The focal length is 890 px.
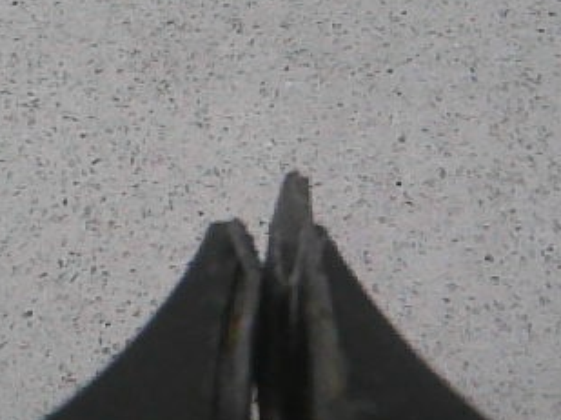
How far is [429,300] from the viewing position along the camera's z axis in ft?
0.976

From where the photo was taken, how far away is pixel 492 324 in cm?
29.3

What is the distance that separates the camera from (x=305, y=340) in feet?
0.321

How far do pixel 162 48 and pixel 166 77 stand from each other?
0.051 ft

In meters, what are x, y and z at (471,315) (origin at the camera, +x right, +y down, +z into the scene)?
(0.061, 0.033, 0.295)

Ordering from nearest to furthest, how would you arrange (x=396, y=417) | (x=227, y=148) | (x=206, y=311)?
1. (x=396, y=417)
2. (x=206, y=311)
3. (x=227, y=148)

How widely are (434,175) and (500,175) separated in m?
0.023

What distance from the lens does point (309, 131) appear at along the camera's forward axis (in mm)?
333

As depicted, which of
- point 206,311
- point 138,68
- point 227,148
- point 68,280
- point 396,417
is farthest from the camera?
point 138,68

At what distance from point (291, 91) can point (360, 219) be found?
6.2 cm

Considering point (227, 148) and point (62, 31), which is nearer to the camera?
point (227, 148)

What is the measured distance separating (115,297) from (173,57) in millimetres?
105

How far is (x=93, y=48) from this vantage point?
14.08 inches

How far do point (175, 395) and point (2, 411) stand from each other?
0.221 meters

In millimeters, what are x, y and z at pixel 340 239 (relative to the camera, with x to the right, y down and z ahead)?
(21, 10, 310)

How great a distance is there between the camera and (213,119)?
1.107 feet

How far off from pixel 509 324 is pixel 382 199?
0.059 metres

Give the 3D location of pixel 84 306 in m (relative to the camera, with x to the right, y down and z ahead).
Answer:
(-0.064, 0.031, 0.299)

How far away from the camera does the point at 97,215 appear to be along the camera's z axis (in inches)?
12.47

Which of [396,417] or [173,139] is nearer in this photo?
[396,417]

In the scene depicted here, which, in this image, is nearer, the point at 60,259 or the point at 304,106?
the point at 60,259

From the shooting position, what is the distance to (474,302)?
0.973ft

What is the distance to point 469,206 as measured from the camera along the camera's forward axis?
1.035 feet
